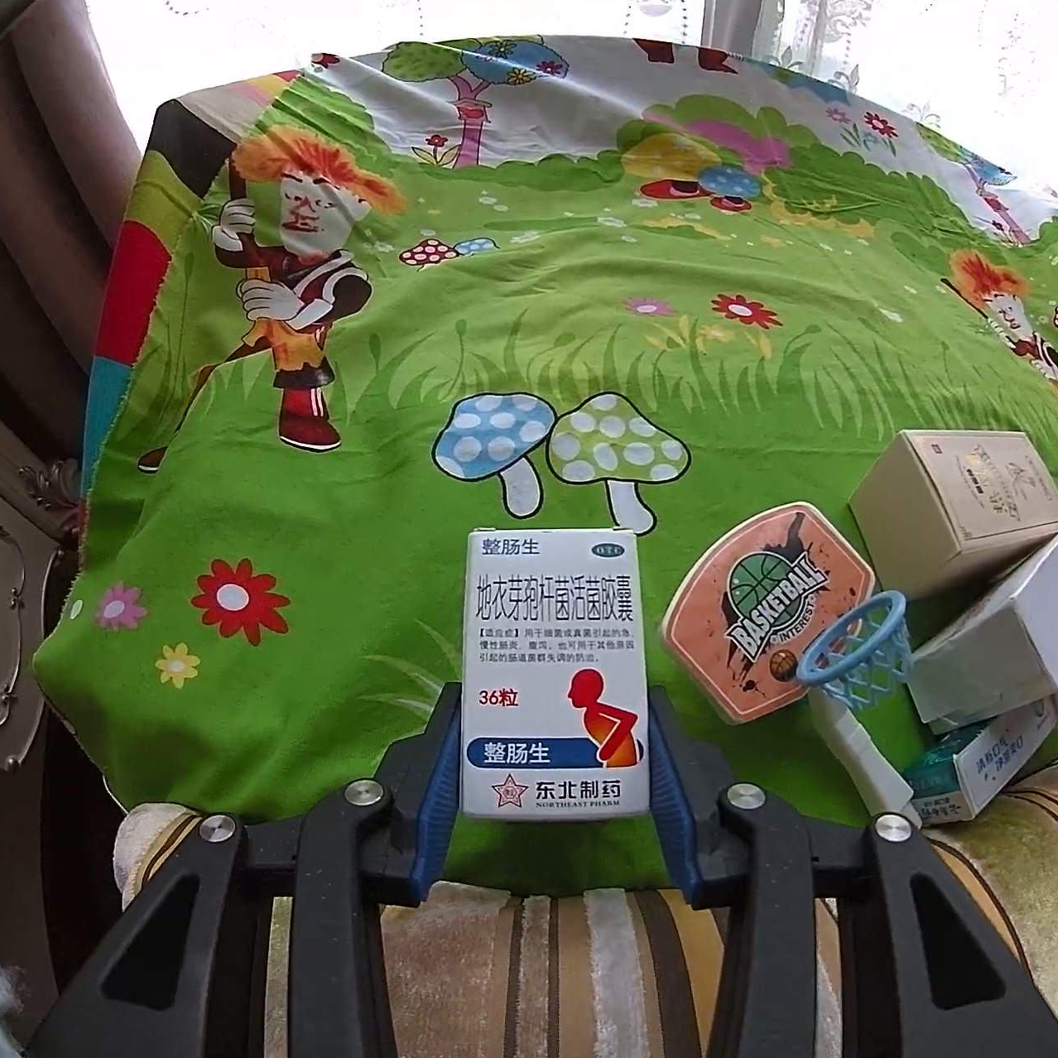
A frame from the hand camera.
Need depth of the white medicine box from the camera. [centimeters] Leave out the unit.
10.7
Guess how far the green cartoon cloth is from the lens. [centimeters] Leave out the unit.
22.8
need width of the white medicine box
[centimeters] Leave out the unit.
4.0
